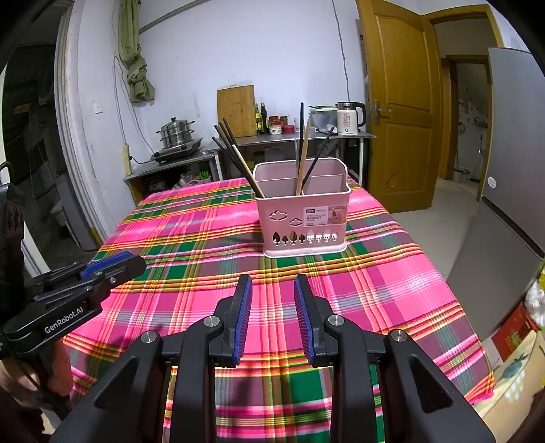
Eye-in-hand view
The picture puts the chopsticks at column 238, row 160 at a depth of 28.5 centimetres.
From the chopsticks at column 238, row 160 to the spot at pixel column 241, row 135 it is 147.3 centimetres.
From the viewpoint of this photo, the counter at column 392, row 290 is 26.5 centimetres away.
The distance between the lens and the pink basket at column 303, row 221 is 32.6 centimetres.
From the lens, the spot at pixel column 345, row 222 is about 32.7 centimetres away.
From the counter at column 392, row 290 to the pink basket at column 303, row 221 it is 17.6 centimetres.
